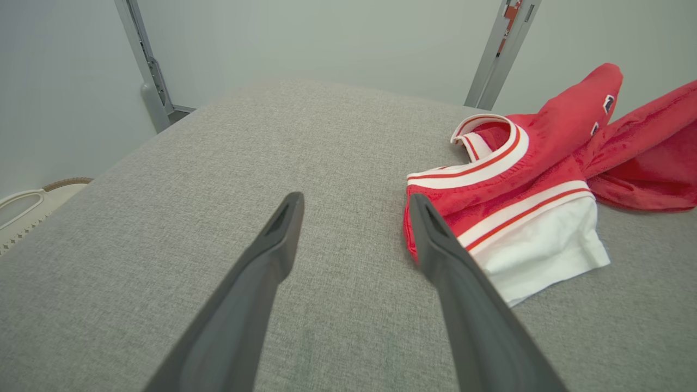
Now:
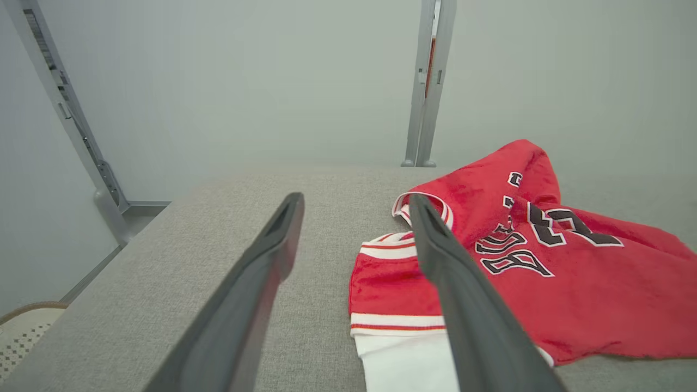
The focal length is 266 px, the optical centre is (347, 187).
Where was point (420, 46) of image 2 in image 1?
out of view
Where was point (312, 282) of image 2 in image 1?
[359, 192]
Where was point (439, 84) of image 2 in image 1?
[526, 22]
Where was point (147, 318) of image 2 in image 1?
[183, 192]
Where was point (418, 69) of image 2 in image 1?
[505, 2]
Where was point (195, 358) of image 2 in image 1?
on the gripper
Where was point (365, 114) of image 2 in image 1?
[431, 46]
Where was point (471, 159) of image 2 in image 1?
hidden
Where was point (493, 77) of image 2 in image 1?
[595, 24]
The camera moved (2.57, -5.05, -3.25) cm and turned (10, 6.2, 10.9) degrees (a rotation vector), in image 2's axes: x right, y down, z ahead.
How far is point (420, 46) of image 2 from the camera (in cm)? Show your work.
In image 1: out of view, so can't triangulate
Depth ≈ 67.1 cm
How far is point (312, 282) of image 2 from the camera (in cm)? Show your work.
In image 1: (359, 192)
Lens distortion: small
With the camera's turn undone = (359, 192) rotated by (-10, -6.2, -10.9) degrees = (335, 239)
Parallax in y = 239 - 282 = -43 px
Pixels from centre = 239 - 187 = 52 px
Depth = (focal length × move down - pixels from centre × move ahead) / parallax = (266 × (-5.05) - 52 × (-3.25)) / (-43) = (-1343.3 - (-169)) / (-43) = -1174.3 / (-43) = 27.3 cm
